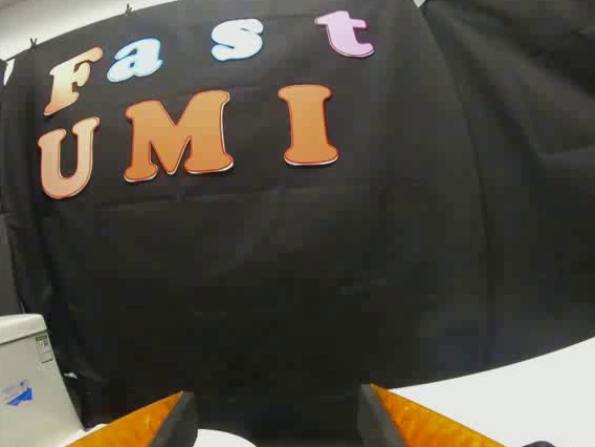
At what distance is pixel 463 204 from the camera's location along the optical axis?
102.9cm

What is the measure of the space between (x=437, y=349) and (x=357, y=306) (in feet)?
1.085

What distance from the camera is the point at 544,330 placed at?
3.029 feet

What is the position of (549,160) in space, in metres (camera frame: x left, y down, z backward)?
(-0.858, -0.275, -0.921)

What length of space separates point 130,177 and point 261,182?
0.470m

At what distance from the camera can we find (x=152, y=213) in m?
1.084

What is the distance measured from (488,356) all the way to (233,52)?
153.9 cm

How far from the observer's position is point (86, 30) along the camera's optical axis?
3.876 feet

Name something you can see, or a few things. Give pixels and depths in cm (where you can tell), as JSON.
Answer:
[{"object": "black cloth wall", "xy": [248, 286], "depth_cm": 104.7}, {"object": "white worktop", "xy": [573, 401]}]

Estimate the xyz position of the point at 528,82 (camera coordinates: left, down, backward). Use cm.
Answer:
(-84.5, -61.9, -93.9)

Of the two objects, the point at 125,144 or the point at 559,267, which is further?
the point at 125,144

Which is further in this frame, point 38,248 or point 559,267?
point 38,248

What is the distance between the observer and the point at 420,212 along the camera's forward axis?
3.418 ft

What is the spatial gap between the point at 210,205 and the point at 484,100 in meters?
1.044

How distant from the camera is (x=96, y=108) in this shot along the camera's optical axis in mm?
1132

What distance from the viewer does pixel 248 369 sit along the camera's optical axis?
3.361ft

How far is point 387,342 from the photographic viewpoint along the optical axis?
1.011m
